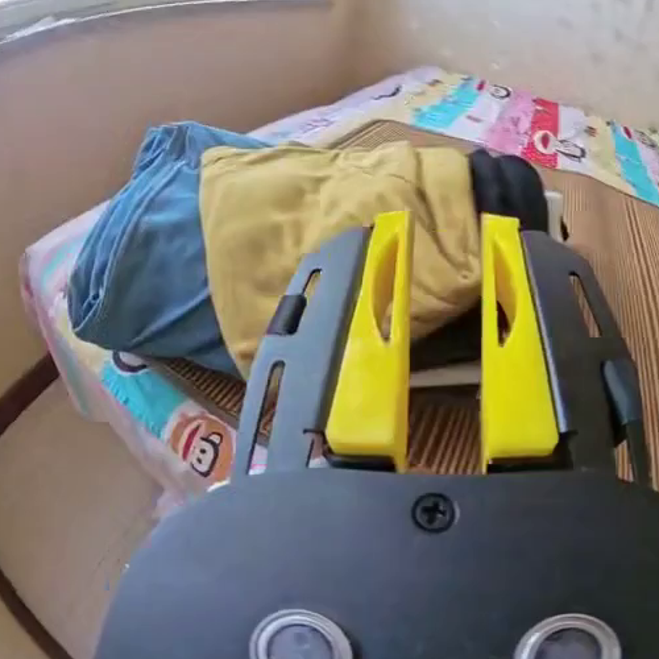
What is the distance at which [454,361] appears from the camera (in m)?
0.350

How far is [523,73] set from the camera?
1.187 metres

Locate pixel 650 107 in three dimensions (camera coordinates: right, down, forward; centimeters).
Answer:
(131.1, -88.1, 95.0)

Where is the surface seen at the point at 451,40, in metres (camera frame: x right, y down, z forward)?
(0.475, -1.279, 1.260)

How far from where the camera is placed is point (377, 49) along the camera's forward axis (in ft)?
4.857

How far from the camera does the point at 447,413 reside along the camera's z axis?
41.2 cm

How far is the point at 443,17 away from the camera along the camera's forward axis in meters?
1.204

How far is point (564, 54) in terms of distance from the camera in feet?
3.366

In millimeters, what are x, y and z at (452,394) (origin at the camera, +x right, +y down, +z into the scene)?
(135, 78, 415)

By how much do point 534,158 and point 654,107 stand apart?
905 millimetres

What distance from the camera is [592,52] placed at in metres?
0.948

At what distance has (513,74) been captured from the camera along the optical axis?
3.993ft

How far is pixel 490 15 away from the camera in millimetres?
1085
